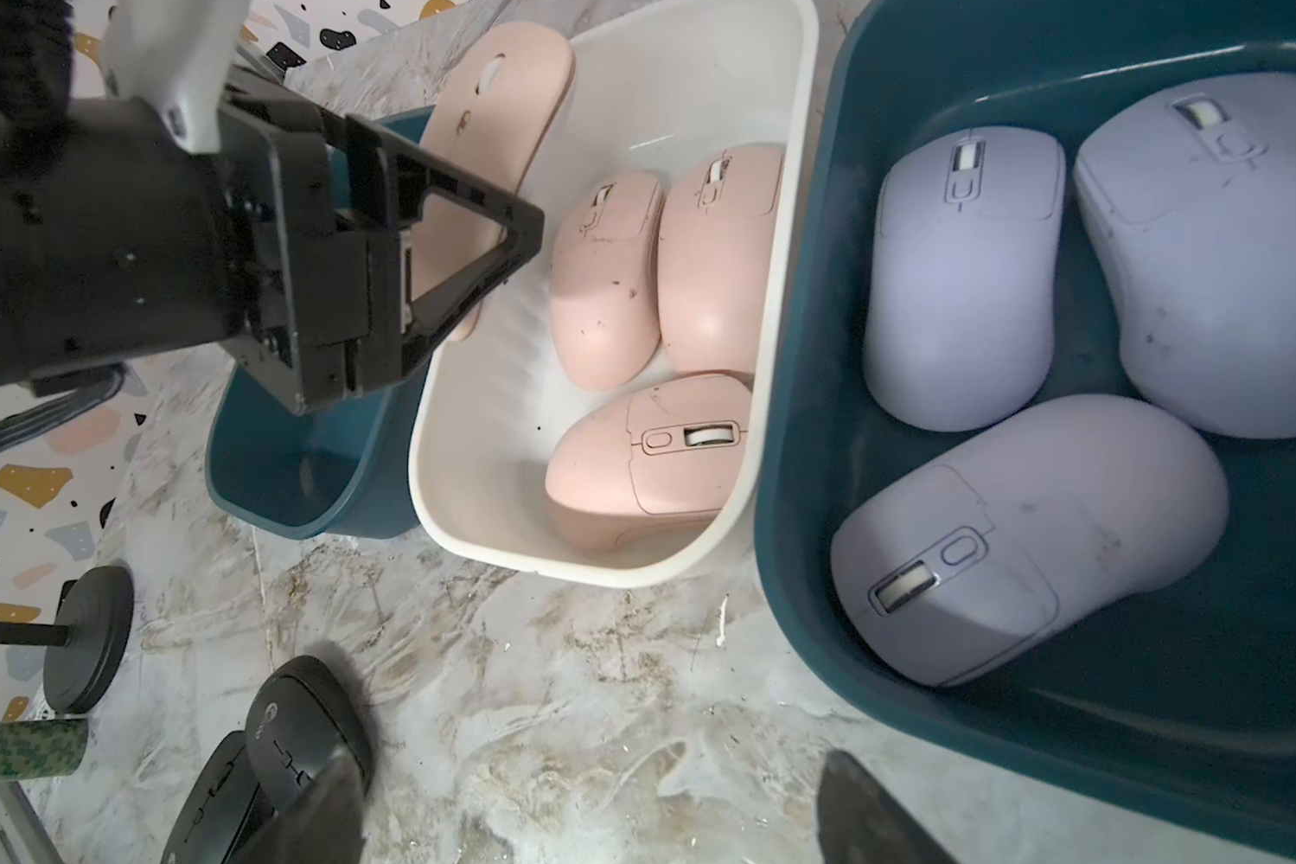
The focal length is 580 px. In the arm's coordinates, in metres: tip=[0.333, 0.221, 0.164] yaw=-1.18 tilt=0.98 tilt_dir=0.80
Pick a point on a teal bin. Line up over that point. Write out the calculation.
Teal bin: pixel (1228, 705)
Spot straight below the gripper: (801, 751)
Gap right in the image ≈ 0.116 m
Gap up in the image ≈ 0.014 m
Image right, in the arm's axes = (cos(yaw), sin(yaw)) = (cos(-1.18), sin(-1.18)) = (0.381, -0.925)
Image up, in the arm's axes = (-sin(yaw), cos(yaw)) = (0.925, 0.381)
Move = gap right × image right + gap up × image up = 0.116 × (0.381, -0.925) + 0.014 × (0.925, 0.381) = (0.057, -0.102) m
Target = tip + move = (0.333, 0.221) + (0.057, -0.102) = (0.390, 0.119) m
Length of the move = √(0.057² + (-0.102)²) = 0.117 m
Lined up before moving (within 0.02 m)? 0.117 ≥ 0.02, so no
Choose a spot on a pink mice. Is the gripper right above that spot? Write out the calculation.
Pink mice: pixel (646, 464)
Spot straight below the gripper: (801, 751)
Gap right in the image ≈ -0.039 m
Gap up in the image ≈ 0.098 m
Image right, in the arm's axes = (cos(yaw), sin(yaw)) = (cos(-1.18), sin(-1.18)) = (0.381, -0.925)
Image up, in the arm's axes = (-sin(yaw), cos(yaw)) = (0.925, 0.381)
Move = gap right × image right + gap up × image up = -0.039 × (0.381, -0.925) + 0.098 × (0.925, 0.381) = (0.076, 0.073) m
Target = tip + move = (0.333, 0.221) + (0.076, 0.073) = (0.409, 0.294) m
Length of the move = √(0.076² + 0.073²) = 0.105 m
Lined up (within 0.02 m)? 0.105 ≥ 0.02, so no
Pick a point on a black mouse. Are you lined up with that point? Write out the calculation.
Black mouse: pixel (301, 720)
Spot straight below the gripper: (801, 751)
Gap right in the image ≈ -0.254 m
Gap up in the image ≈ 0.009 m
Image right, in the arm's axes = (cos(yaw), sin(yaw)) = (cos(-1.18), sin(-1.18)) = (0.381, -0.925)
Image up, in the arm's axes = (-sin(yaw), cos(yaw)) = (0.925, 0.381)
Move = gap right × image right + gap up × image up = -0.254 × (0.381, -0.925) + 0.009 × (0.925, 0.381) = (-0.088, 0.238) m
Target = tip + move = (0.333, 0.221) + (-0.088, 0.238) = (0.245, 0.459) m
Length of the move = √((-0.088)² + 0.238²) = 0.254 m
Lined up (within 0.02 m)? 0.254 ≥ 0.02, so no
